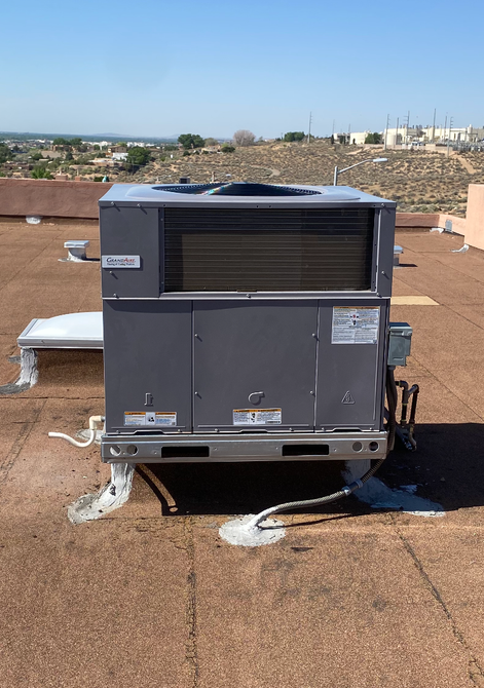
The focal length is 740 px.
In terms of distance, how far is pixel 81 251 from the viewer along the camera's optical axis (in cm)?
1739

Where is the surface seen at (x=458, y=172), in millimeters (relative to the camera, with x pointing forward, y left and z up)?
(60969, -17779, 14113)

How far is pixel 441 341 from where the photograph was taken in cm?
1105

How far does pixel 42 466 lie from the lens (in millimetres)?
6555

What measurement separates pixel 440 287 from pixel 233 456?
1123 cm

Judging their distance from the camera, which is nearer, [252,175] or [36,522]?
[36,522]

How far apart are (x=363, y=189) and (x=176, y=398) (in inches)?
1914

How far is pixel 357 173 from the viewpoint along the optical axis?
202ft

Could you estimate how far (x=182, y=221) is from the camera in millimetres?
5117

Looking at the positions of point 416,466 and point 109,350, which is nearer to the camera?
point 109,350

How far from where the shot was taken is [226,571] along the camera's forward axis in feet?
16.3

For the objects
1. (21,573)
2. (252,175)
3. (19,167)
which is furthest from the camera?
(19,167)

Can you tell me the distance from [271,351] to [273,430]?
59 cm

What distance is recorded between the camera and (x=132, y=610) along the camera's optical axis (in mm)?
4504

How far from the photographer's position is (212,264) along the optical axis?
5.20 m

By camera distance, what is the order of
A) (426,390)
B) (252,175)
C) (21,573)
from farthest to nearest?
(252,175) → (426,390) → (21,573)

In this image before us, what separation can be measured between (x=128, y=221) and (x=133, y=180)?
5632 centimetres

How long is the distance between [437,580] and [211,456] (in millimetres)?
1753

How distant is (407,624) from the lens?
4430 millimetres

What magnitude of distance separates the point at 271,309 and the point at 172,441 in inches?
46.6

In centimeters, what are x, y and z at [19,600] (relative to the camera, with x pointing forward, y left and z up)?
(458, 137, -158)

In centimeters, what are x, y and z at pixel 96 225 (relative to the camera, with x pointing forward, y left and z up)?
(2469, 484, 394)

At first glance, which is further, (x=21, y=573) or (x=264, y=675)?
(x=21, y=573)
